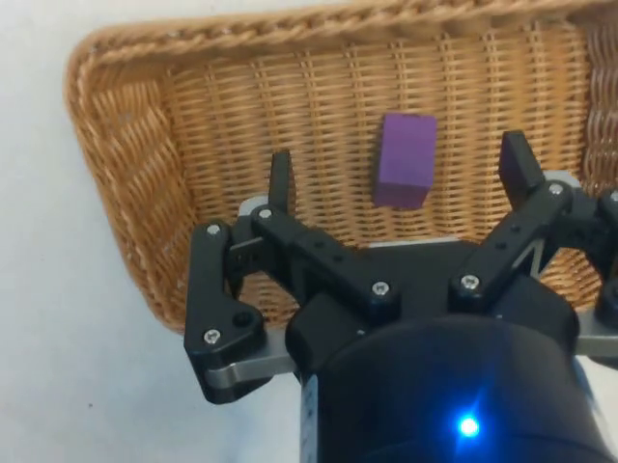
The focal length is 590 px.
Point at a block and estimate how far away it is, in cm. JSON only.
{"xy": [405, 160], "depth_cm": 33.2}
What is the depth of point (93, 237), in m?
0.41
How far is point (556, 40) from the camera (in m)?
0.32
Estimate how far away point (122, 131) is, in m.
0.32
